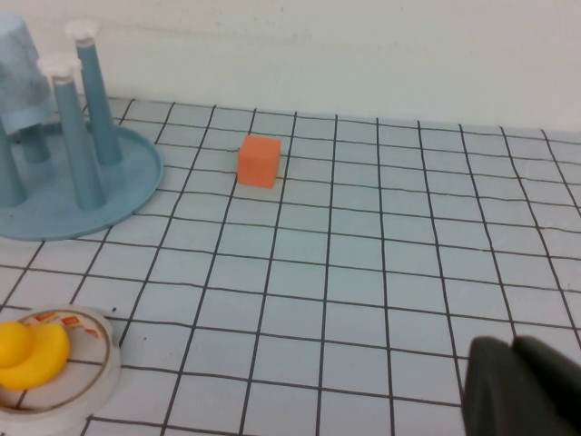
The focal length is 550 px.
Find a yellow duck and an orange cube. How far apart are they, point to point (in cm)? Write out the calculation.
Yellow duck: at (33, 350), depth ≈ 35.7 cm
Orange cube: at (259, 154), depth ≈ 53.8 cm
Offset across the image ≈ 20.3 cm
Depth offset = 53.8 − 35.7 = 18.1 cm
Distance = √(offset across the image² + depth offset²) = √(20.3² + 18.1²) = 27.2 cm
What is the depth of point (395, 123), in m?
0.67
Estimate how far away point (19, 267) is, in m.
0.45
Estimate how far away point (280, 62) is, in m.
0.64
